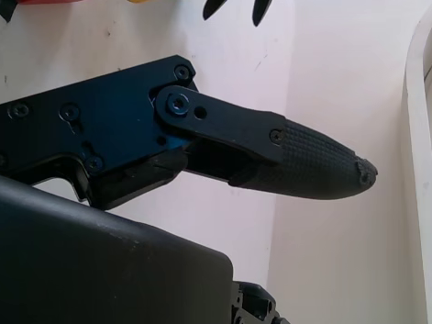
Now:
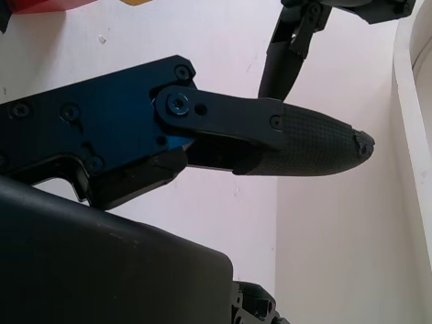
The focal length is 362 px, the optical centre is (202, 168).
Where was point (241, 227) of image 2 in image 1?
[237, 225]
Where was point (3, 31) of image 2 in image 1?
[7, 21]
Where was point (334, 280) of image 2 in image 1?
[328, 284]
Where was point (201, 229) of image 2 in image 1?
[195, 224]
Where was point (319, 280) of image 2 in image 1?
[313, 282]
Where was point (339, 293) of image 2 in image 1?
[332, 297]
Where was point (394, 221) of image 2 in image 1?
[393, 230]
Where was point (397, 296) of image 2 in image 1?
[389, 305]
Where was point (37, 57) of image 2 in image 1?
[40, 47]
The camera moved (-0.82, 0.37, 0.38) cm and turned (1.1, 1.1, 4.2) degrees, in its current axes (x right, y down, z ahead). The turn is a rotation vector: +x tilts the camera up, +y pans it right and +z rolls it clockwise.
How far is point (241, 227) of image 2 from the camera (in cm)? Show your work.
Match in image 1: (237, 225)
Lens distortion: small
With the camera's turn undone = (237, 225) rotated by (-1.1, -1.1, -4.2) degrees = (234, 230)
Parallax in x = 234 - 241 = -7 px, too small to triangulate
Depth by eye ~ 43.7 cm
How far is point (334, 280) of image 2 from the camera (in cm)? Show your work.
Match in image 1: (328, 284)
Lens distortion: small
With the camera's turn undone = (328, 284) rotated by (-1.1, -1.1, -4.2) degrees = (329, 282)
Parallax in x = 329 - 334 = -5 px, too small to triangulate
Depth by eye ~ 70.4 cm
